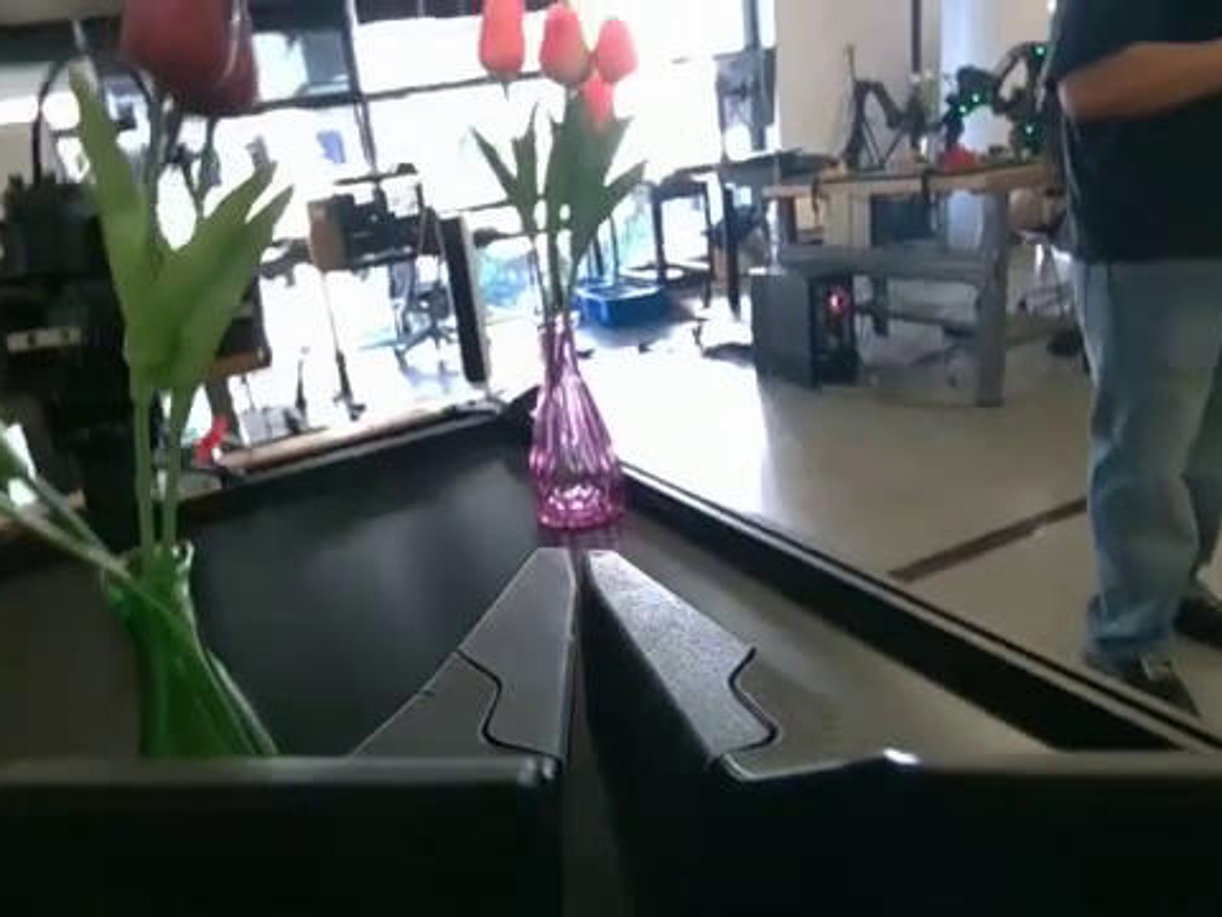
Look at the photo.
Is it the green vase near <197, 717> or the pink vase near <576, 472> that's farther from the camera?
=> The pink vase
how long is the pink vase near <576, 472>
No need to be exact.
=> 15 cm
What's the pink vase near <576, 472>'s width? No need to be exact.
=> 5 cm
